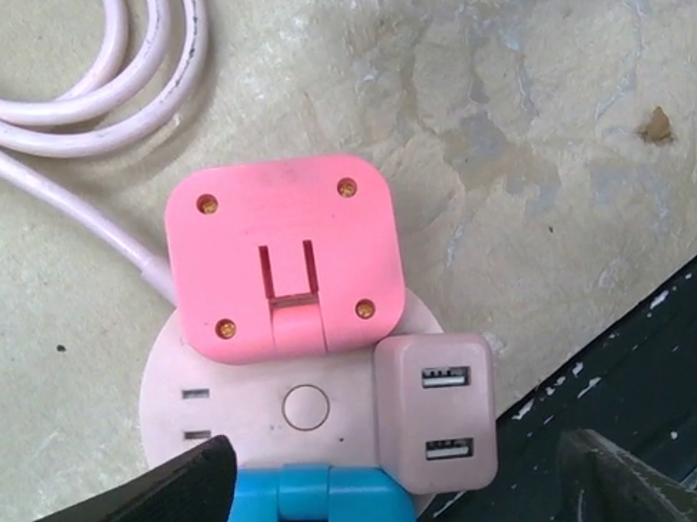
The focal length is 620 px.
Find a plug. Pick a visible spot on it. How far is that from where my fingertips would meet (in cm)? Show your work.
Where the fingertips would meet: pixel (405, 441), depth: about 14.8 cm
Plug: pixel (434, 392), depth: about 15.3 cm
Ahead = object depth - fingertip depth = 15.3 - 14.8 = 0.5 cm
Right of the fingertips: about 0.7 cm
Down from the fingertips: about -1.1 cm
Total distance = sqrt(ahead^2 + right^2 + down^2) = sqrt(0.5^2 + 0.7^2 + (-1.1)^2) = 1.4 cm
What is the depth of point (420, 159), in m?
0.229
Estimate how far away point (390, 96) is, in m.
0.228
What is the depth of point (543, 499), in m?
0.229
